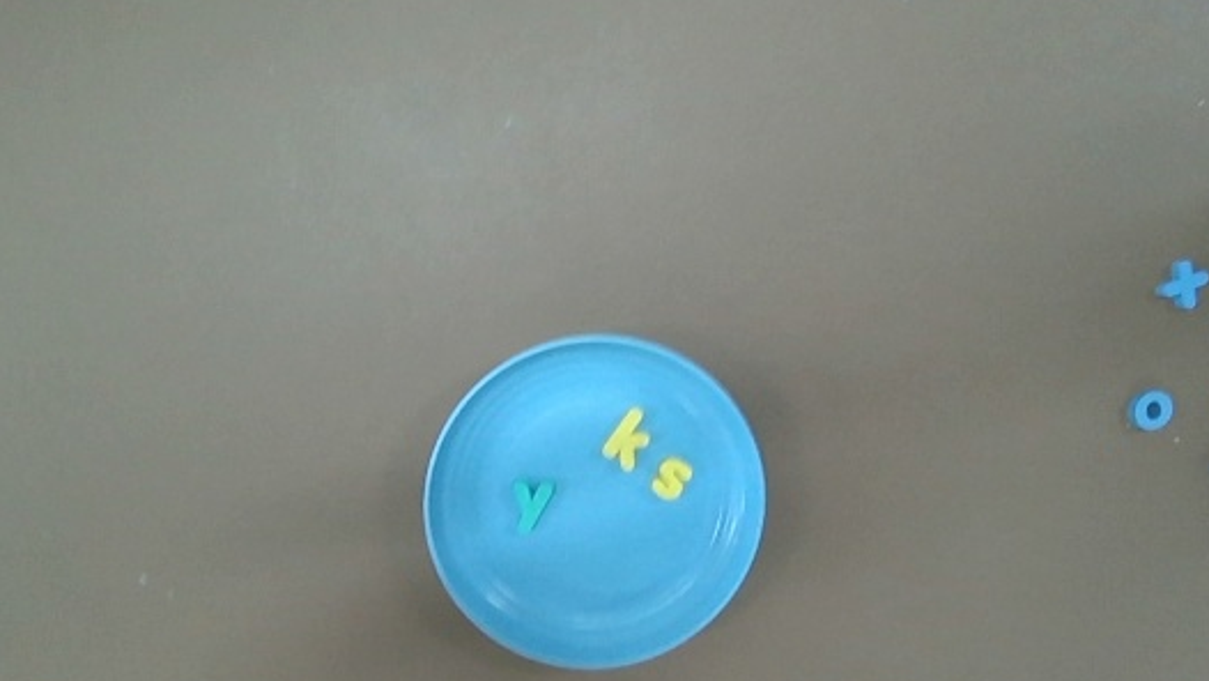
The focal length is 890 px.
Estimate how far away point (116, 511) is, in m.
0.518
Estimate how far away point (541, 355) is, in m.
0.503
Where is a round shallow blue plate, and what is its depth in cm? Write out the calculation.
Location: (596, 495)
Edge pixels: (426, 502), (764, 502)
Size in the image = 764 − 426 = 338 px
Real size ≈ 19.6 cm
Depth = focal length × real size / size in the image = 890 × 19.6 / 338 = 51.6 cm
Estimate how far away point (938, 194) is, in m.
0.525
